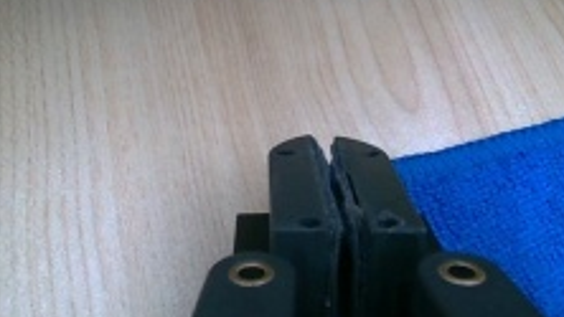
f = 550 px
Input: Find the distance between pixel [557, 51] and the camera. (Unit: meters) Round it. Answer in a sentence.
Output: The estimated depth of pixel [557, 51] from the camera is 0.14m.
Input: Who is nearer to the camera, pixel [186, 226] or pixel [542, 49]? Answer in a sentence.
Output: For pixel [186, 226] versus pixel [542, 49], closer to the camera is pixel [186, 226].
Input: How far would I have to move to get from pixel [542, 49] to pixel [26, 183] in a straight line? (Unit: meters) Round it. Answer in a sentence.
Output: A string stretched from pixel [542, 49] to pixel [26, 183] would measure 0.13m.
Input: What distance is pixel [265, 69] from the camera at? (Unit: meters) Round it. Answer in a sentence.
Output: The camera is separated from pixel [265, 69] by 0.13m.
